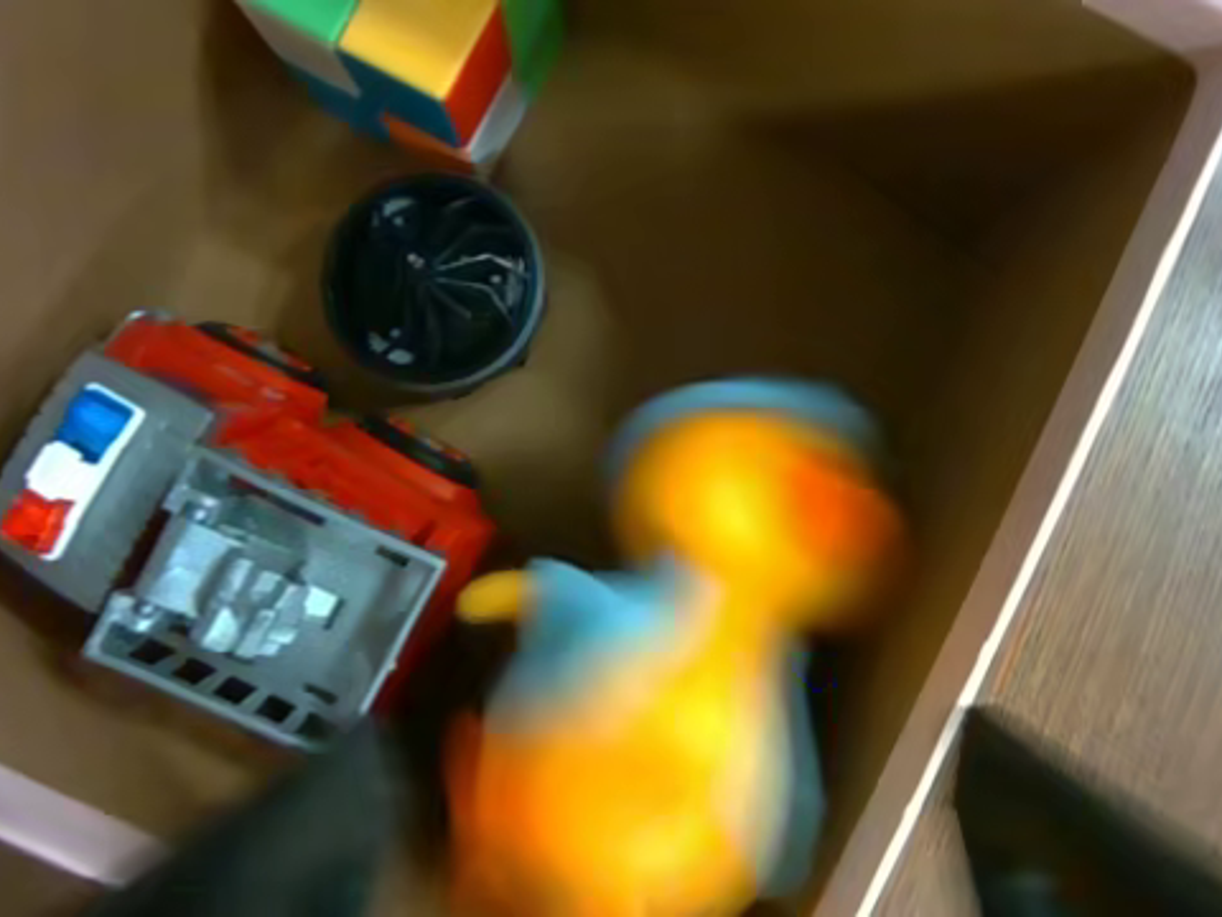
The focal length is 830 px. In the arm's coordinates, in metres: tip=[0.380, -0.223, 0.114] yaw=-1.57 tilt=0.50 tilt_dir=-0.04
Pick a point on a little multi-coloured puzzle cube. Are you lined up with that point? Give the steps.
Little multi-coloured puzzle cube: pixel (428, 67)
Where the gripper would land: (662, 611)
Gap right in the image ≈ -0.050 m
Gap up in the image ≈ 0.117 m
Image right, in the arm's axes = (cos(yaw), sin(yaw)) = (cos(-1.57), sin(-1.57)) = (0.001, -1.000)
Image up, in the arm's axes = (-sin(yaw), cos(yaw)) = (1.000, 0.001)
Move = gap right × image right + gap up × image up = -0.050 × (0.001, -1.000) + 0.117 × (1.000, 0.001) = (0.117, 0.050) m
Goal = tip + move = (0.380, -0.223) + (0.117, 0.050) = (0.497, -0.173) m
Distance to move = √(0.117² + 0.050²) = 0.127 m
Lined up (within 0.02 m)? 0.127 ≥ 0.02, so no
